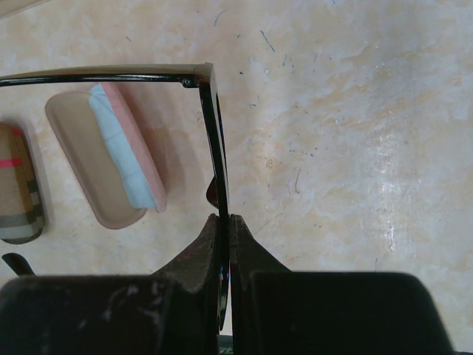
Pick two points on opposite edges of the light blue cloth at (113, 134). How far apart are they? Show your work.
True span ≈ 13.9 cm
Opposite edges: (93, 87), (145, 207)
Span in pixels = √((145 - 93)² + (207 - 87)²) = 131 px
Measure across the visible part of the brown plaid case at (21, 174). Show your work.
True span ≈ 14.3 cm
Opposite edges: (21, 132), (21, 242)
Span in pixels = 242 - 132 = 110 px
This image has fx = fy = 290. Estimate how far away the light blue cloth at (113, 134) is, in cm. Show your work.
Distance = focal length · true span / span in pixels = 290 · 13.9 / 131 = 30.8 cm
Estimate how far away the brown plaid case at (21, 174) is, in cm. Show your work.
Distance = focal length · true span / span in pixels = 290 · 14.3 / 110 = 37.7 cm
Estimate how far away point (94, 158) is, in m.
0.33
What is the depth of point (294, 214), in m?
0.31
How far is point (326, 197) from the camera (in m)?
0.30
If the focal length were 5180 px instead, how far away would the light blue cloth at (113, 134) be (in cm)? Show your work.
Distance = focal length · true span / span in pixels = 5180 · 13.9 / 131 = 549.6 cm
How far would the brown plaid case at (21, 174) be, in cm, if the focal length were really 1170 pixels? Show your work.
Distance = focal length · true span / span in pixels = 1170 · 14.3 / 110 = 152.1 cm
